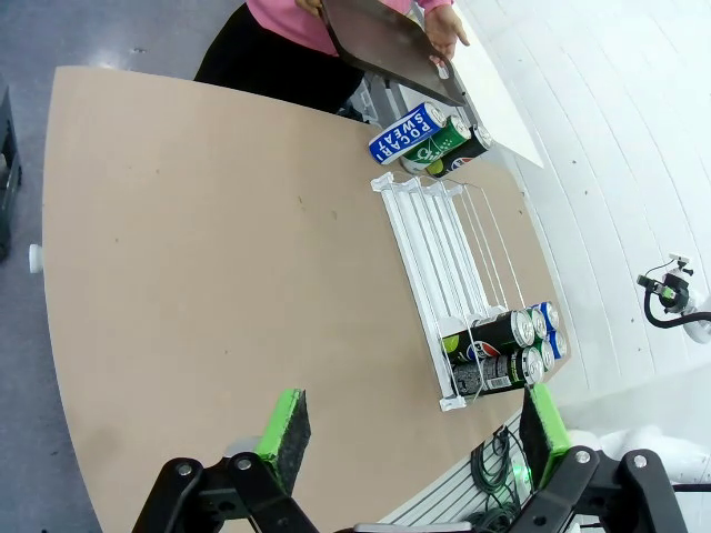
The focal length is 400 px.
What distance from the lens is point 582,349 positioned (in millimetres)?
1859

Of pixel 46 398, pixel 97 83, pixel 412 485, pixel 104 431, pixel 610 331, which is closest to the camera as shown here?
pixel 104 431

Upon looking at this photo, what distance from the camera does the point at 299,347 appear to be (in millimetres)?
448

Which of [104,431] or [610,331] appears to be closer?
[104,431]

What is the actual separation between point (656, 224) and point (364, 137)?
1.654 metres

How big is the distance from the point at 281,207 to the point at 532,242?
0.836m

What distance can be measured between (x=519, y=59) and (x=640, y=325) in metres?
1.586

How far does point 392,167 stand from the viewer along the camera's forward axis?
696 mm

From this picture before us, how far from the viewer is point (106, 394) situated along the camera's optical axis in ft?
0.955

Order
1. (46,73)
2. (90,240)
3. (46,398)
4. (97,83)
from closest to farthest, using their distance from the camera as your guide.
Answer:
(90,240)
(97,83)
(46,398)
(46,73)

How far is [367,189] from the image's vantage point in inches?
24.59

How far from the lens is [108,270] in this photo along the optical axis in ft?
1.072

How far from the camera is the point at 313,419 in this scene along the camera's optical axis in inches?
16.85

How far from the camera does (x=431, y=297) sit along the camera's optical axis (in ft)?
2.088

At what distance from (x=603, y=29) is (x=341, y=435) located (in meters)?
2.271

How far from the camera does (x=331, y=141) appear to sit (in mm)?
605

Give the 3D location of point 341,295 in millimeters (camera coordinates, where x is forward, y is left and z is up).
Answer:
(516, 16, -33)

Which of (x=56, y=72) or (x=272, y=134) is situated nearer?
(x=56, y=72)

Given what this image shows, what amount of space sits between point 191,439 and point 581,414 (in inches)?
84.72

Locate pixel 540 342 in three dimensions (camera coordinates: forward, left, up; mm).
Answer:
(570, -287, -111)

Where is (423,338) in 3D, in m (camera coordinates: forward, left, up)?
(0.602, -0.106, -0.103)

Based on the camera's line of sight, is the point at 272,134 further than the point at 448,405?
No

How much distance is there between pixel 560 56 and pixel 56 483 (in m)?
2.798
